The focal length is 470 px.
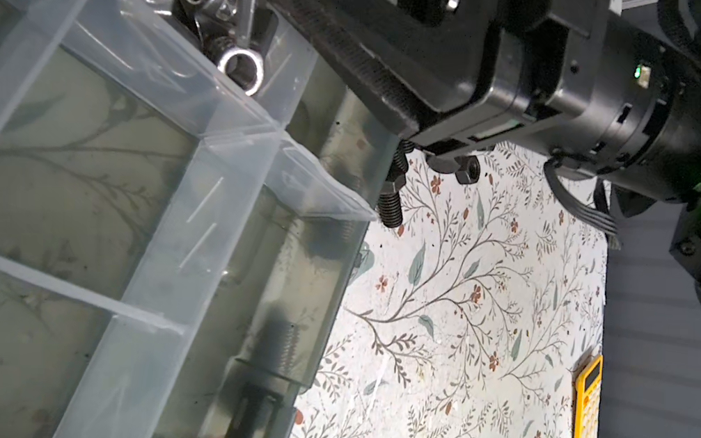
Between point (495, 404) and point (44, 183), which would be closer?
point (44, 183)

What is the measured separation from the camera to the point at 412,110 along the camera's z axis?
0.17 meters

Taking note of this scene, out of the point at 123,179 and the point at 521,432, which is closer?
the point at 123,179

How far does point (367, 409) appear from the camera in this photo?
0.984 ft

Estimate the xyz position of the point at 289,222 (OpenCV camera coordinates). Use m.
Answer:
(-0.029, 0.003, 0.257)

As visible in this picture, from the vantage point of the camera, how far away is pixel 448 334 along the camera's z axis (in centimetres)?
36.6

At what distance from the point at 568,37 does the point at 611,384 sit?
0.75 m

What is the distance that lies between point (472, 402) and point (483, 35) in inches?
13.19

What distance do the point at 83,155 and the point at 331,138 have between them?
11.8 cm

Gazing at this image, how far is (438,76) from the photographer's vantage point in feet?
0.46

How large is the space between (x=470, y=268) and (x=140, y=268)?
261 mm

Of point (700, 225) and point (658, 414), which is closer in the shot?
point (700, 225)

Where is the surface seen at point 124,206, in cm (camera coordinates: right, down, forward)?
(-8.4, -0.3, 20.4)

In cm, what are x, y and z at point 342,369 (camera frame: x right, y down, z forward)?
(-0.3, 8.7, 28.5)

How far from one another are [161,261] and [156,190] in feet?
0.11

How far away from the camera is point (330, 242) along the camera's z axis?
9.31 inches

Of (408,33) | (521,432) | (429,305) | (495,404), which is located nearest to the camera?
(408,33)

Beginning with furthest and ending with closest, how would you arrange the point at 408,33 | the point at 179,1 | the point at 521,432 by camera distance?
the point at 521,432 > the point at 179,1 > the point at 408,33

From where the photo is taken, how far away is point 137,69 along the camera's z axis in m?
0.19

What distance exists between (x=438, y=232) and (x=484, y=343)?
124mm

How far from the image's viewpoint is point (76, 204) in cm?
19.3

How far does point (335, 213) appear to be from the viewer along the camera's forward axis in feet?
0.77

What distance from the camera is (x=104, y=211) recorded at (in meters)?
0.20
